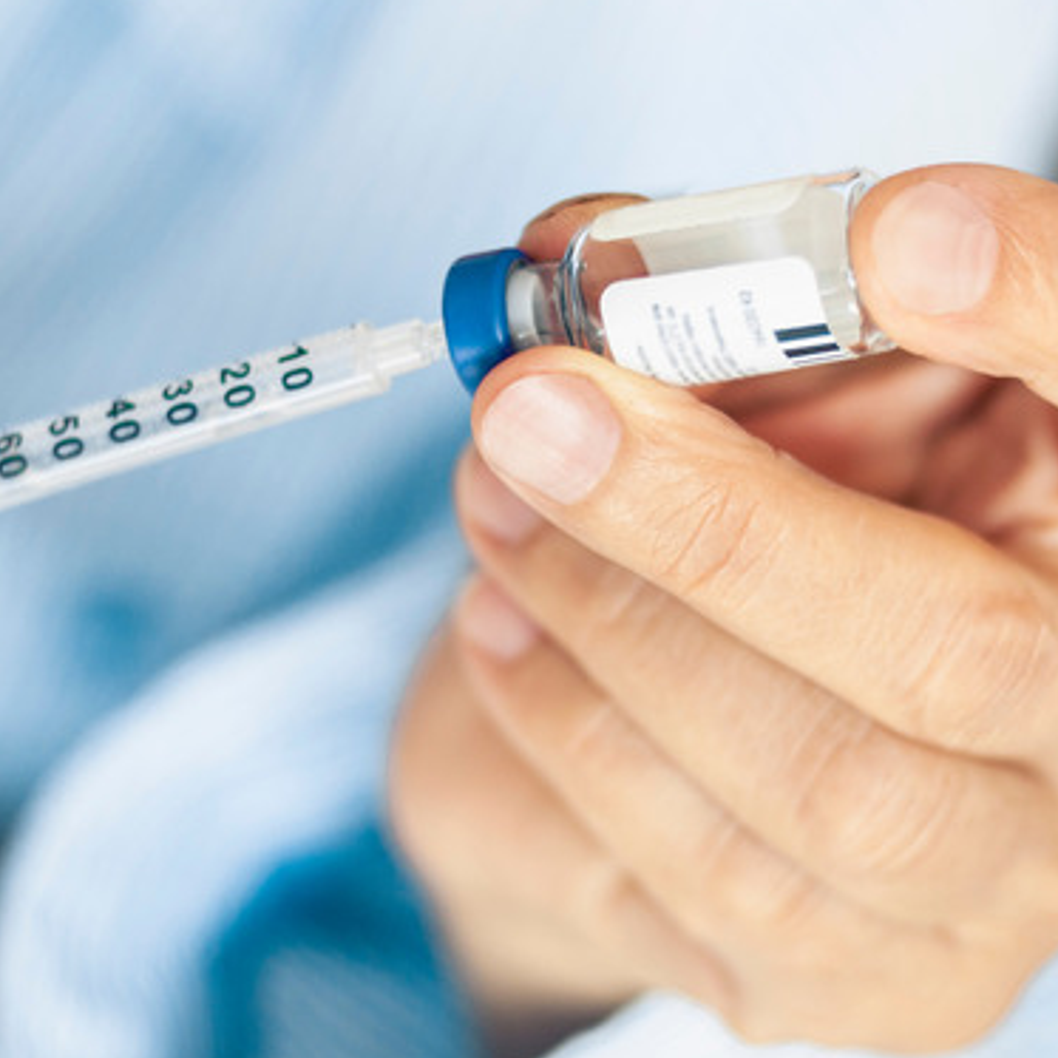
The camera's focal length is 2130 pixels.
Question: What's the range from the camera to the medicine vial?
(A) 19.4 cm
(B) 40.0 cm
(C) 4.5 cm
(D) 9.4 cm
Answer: A

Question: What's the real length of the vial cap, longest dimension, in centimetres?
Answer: 1.3 cm.

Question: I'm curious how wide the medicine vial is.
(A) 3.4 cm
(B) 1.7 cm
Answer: B

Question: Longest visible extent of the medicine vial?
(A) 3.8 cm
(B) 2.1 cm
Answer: A

